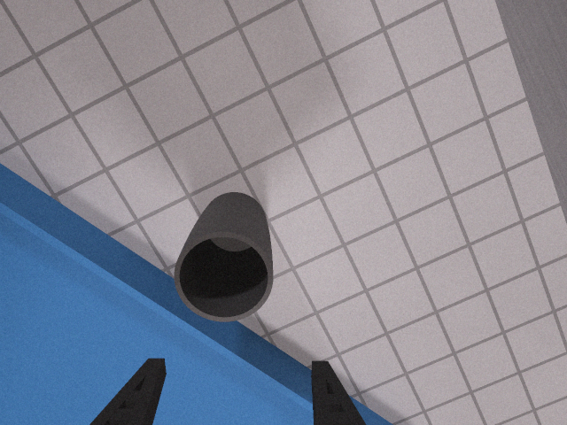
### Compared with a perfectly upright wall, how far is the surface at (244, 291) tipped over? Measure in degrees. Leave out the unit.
1

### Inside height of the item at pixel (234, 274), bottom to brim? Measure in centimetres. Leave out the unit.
5.1

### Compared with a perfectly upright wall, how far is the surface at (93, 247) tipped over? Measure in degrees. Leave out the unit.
0

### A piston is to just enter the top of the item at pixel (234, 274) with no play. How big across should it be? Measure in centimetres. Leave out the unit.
2.8

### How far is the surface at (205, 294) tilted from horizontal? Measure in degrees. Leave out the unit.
89

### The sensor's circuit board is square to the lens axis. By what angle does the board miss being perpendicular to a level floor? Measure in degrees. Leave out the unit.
72

